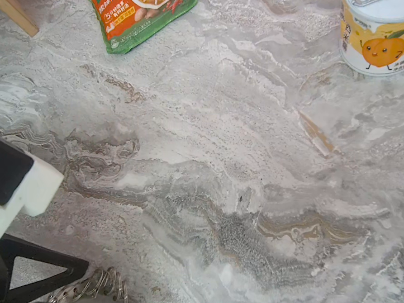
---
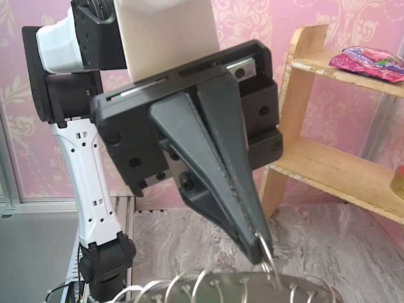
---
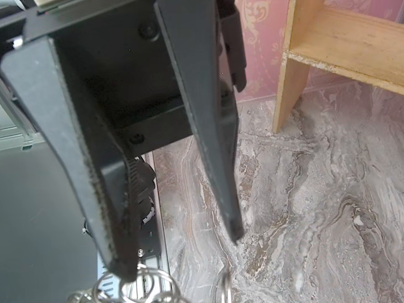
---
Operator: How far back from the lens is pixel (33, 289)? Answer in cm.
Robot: roughly 56.5 centimeters
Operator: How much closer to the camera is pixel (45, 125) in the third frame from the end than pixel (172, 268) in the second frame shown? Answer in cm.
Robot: 27.1 centimeters
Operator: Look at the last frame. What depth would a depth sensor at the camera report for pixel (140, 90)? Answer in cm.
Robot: roughly 14.2 centimeters
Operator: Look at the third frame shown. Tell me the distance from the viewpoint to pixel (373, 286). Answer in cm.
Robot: roughly 50.6 centimeters
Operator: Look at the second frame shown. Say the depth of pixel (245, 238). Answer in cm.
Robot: roughly 11.4 centimeters
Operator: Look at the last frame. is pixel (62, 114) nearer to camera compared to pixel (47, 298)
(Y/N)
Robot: Y
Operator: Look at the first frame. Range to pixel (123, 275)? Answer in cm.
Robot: roughly 28.3 centimeters
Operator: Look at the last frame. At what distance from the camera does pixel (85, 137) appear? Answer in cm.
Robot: roughly 10.0 centimeters
